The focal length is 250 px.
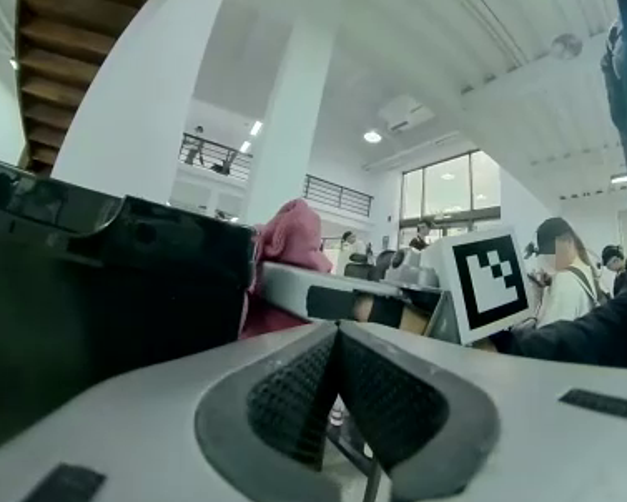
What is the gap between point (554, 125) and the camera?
5.811ft

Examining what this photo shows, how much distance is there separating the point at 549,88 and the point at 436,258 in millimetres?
2682

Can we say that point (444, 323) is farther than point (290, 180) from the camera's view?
No

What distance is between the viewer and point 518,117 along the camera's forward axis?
1873 millimetres

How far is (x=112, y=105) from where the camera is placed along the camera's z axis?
99.0cm

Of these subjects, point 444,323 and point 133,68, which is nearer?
point 444,323

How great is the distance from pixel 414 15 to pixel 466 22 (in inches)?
14.95

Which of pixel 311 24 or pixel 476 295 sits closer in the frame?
pixel 476 295

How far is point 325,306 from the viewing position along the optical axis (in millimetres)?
157

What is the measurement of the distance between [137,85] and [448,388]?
1.87 metres

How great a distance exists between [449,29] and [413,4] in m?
0.35

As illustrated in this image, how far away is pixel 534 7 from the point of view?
2.457 ft

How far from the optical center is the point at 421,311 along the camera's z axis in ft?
0.50

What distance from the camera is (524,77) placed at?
1.26m

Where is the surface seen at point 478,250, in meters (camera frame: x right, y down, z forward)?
(0.105, 0.003, 0.143)

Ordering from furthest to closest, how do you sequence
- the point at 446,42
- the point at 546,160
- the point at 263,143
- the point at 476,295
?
the point at 546,160
the point at 446,42
the point at 263,143
the point at 476,295

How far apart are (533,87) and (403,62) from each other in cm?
109.2

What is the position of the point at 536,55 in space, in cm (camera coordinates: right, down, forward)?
(170.8, -140.9, 110.6)

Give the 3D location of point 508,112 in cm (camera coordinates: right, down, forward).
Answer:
(198.9, -133.7, 186.0)

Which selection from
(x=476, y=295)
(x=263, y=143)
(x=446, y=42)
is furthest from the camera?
(x=446, y=42)

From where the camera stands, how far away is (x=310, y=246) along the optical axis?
170mm

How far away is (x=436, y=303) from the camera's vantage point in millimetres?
146

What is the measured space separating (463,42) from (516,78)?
557 mm
